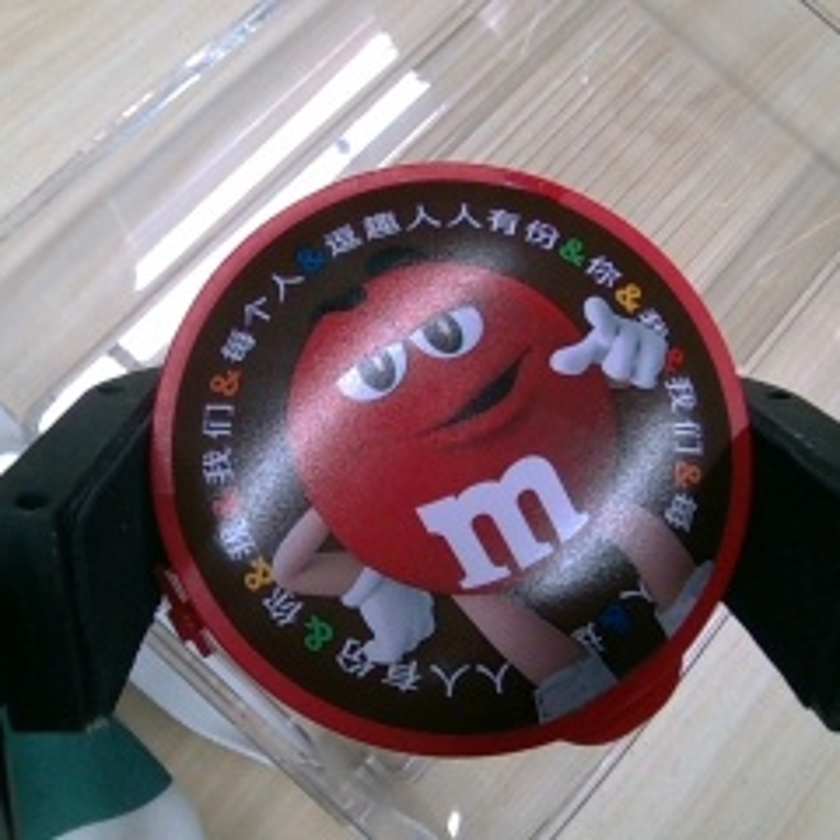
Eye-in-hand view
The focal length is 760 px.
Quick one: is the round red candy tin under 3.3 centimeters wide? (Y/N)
N.
